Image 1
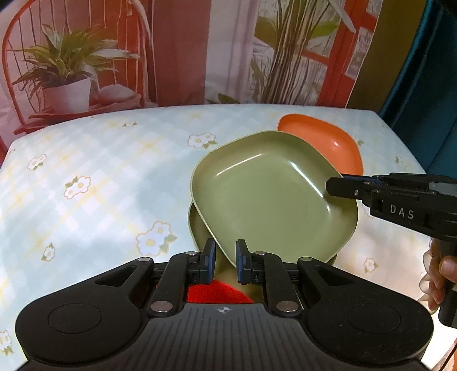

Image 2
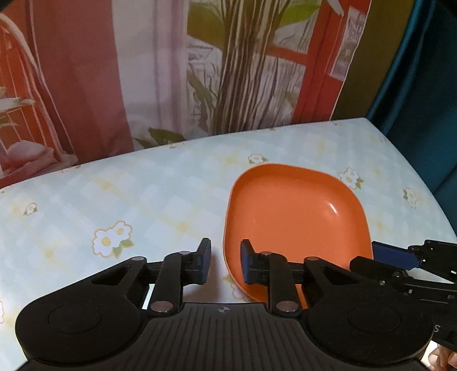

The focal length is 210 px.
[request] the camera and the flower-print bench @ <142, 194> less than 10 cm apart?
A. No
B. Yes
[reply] A
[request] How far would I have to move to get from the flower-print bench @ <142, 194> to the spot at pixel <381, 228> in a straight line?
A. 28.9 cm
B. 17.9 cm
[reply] A
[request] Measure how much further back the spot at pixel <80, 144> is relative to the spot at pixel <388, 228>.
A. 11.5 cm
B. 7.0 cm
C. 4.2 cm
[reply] B
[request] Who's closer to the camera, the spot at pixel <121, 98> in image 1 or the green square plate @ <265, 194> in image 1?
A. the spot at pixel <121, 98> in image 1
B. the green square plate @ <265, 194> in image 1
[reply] B
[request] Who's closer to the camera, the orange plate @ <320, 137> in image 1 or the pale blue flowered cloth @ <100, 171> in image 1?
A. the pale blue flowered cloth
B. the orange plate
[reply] A
